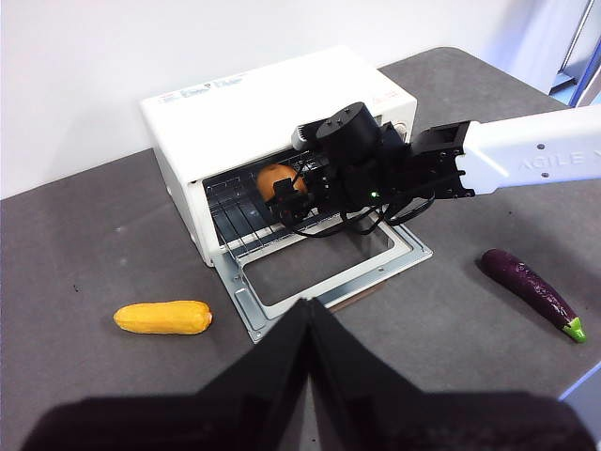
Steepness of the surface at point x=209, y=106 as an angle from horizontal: 0°
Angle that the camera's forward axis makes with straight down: 42°
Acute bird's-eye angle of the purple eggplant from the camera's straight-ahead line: 33°
